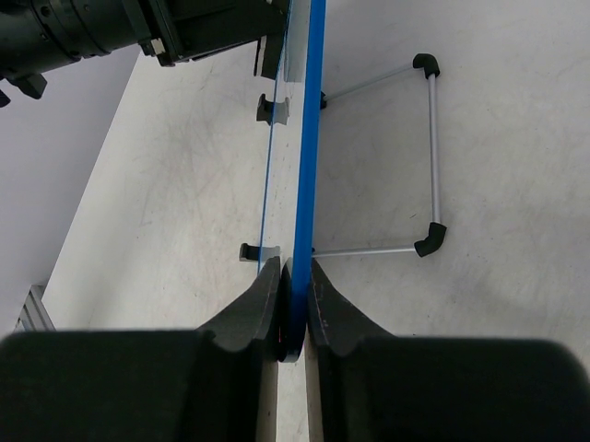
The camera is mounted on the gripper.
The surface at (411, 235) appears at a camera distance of 25.7 cm.
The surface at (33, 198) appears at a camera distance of 65.6 cm.
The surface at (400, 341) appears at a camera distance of 3.5 cm.
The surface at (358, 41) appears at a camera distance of 33.4 cm.
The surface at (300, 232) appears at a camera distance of 11.5 cm.
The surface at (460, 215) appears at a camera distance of 24.0 cm.
